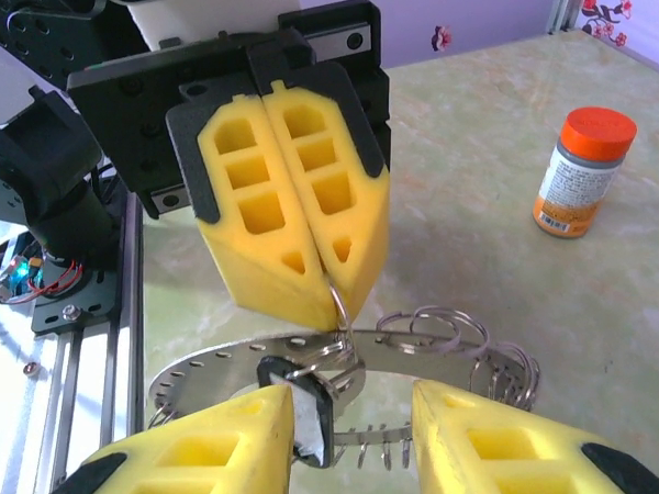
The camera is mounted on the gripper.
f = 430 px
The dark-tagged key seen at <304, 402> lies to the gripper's left.
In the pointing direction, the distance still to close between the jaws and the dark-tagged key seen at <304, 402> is 1.3 cm.
